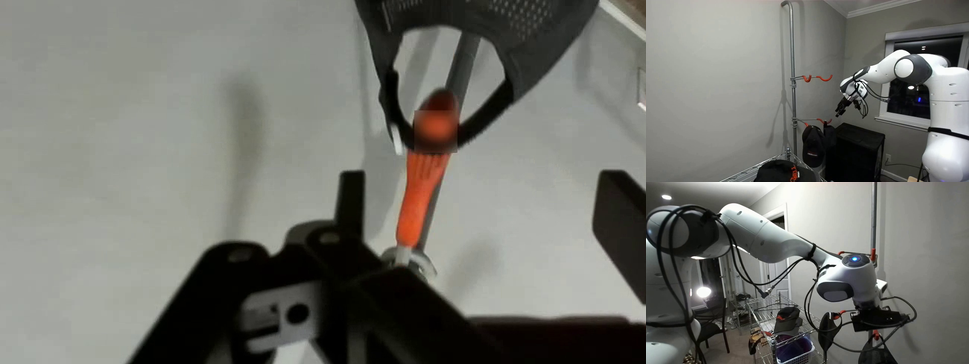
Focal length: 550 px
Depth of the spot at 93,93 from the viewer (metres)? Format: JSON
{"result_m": 0.627}
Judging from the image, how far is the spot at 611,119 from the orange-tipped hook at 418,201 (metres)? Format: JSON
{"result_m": 0.916}
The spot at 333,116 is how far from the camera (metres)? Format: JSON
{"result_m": 0.750}
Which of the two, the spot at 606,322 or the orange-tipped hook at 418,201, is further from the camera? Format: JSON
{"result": "orange-tipped hook at 418,201"}
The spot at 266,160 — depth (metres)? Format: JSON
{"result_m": 0.681}
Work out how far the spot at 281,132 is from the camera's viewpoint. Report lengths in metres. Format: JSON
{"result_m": 0.706}
